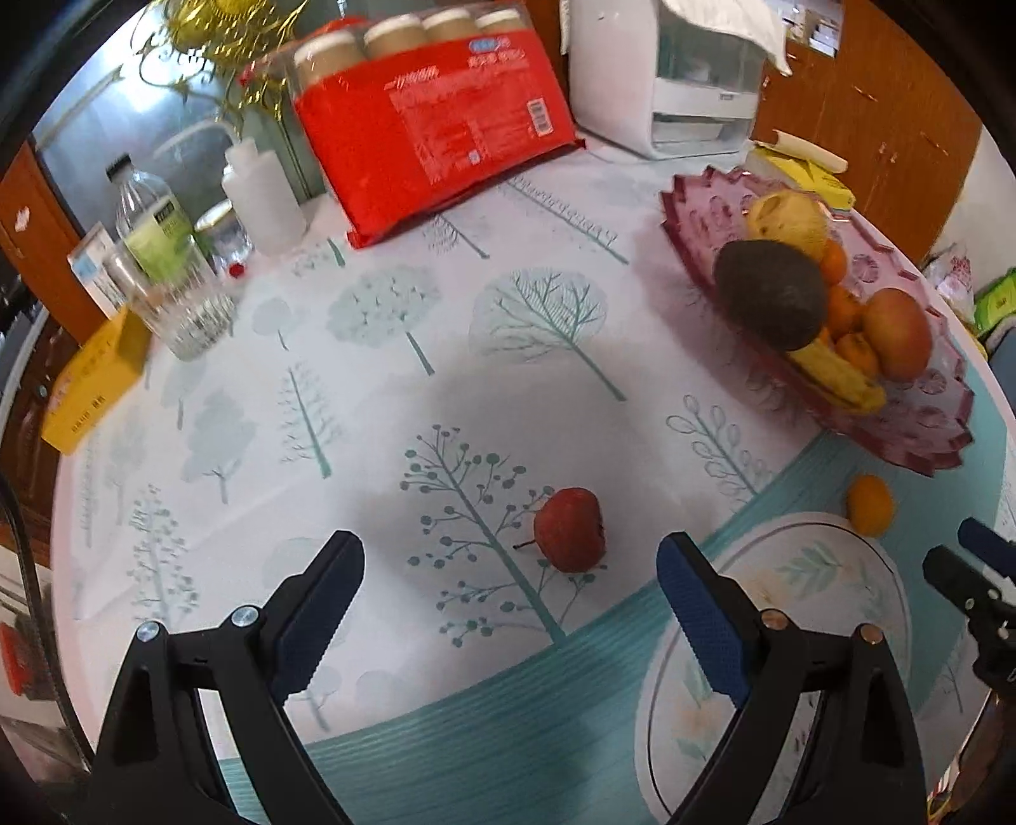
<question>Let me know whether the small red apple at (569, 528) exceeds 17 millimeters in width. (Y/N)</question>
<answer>Y.</answer>
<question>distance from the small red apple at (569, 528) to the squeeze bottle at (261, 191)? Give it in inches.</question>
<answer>15.2 inches.</answer>
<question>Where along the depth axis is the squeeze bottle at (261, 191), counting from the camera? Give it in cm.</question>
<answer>26.4 centimeters.</answer>
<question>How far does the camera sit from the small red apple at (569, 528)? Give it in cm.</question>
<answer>15.2 centimeters.</answer>
